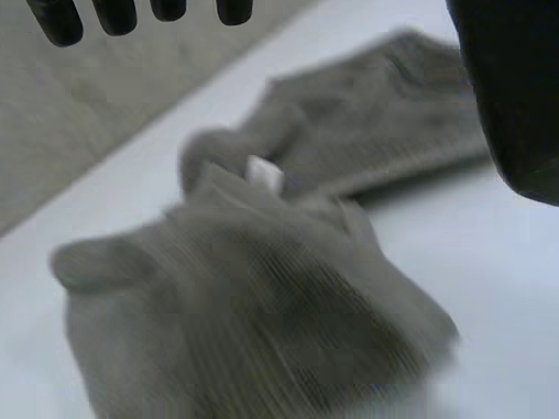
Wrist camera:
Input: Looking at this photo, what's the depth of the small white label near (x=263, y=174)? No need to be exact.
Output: 13 in
